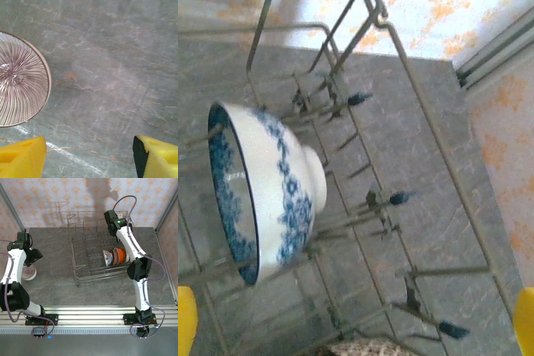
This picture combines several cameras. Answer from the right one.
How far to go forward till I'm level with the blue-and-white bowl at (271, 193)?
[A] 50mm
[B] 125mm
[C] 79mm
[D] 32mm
[C]

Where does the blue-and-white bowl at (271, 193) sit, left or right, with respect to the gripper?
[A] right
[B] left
[B]

